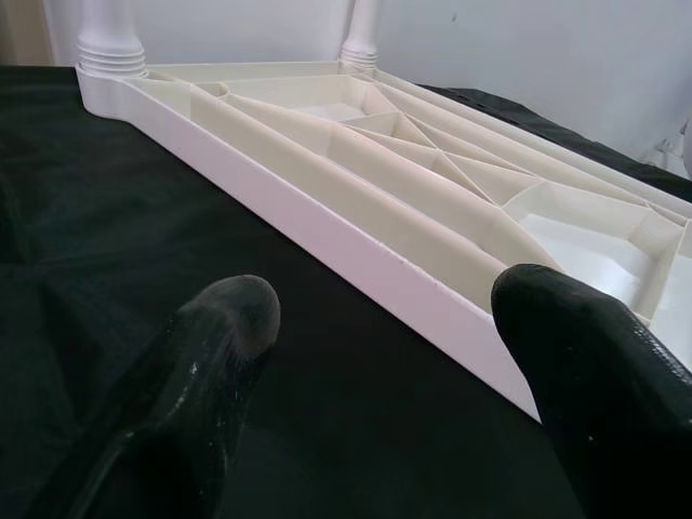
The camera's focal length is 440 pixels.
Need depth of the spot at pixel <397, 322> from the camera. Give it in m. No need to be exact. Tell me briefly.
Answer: The depth of the spot at pixel <397, 322> is 0.25 metres.
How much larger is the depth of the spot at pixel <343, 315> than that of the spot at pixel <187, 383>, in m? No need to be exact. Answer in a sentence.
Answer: Relative to the camera, the spot at pixel <343, 315> is deeper than the spot at pixel <187, 383> by 0.19 metres.
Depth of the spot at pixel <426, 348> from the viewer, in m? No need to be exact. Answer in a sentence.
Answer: From the viewpoint of this photo, the spot at pixel <426, 348> is 0.24 metres away.
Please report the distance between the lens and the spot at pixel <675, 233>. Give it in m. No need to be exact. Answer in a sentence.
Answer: The range from the camera to the spot at pixel <675, 233> is 0.34 metres.
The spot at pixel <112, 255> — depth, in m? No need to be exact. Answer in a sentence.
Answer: The depth at the spot at pixel <112, 255> is 0.25 metres.
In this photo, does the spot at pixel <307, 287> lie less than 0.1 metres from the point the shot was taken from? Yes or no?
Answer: no
